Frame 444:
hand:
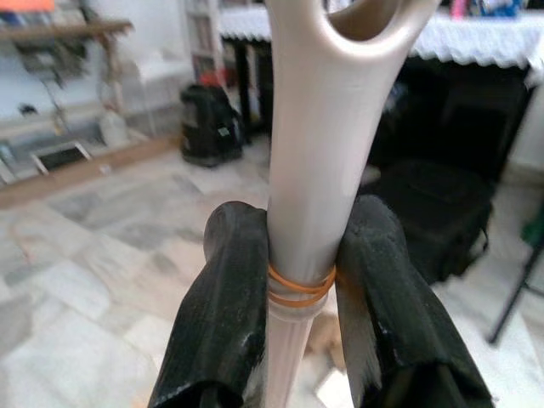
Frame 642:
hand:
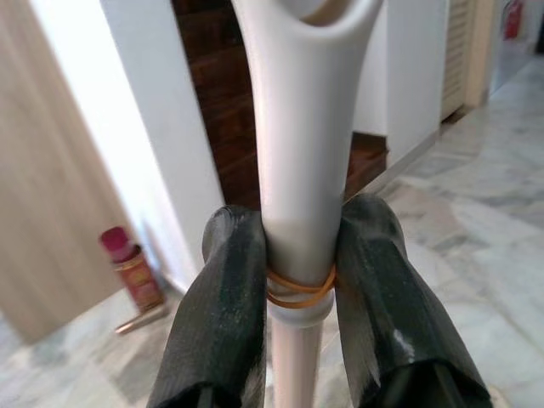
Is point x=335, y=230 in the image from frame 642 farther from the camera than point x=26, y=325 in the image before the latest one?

No.

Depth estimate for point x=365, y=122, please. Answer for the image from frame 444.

64mm.

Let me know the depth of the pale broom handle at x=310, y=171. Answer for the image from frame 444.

74mm.

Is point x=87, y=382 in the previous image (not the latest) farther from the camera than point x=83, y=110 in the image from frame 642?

No.

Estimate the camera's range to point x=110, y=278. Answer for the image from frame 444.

1157mm.

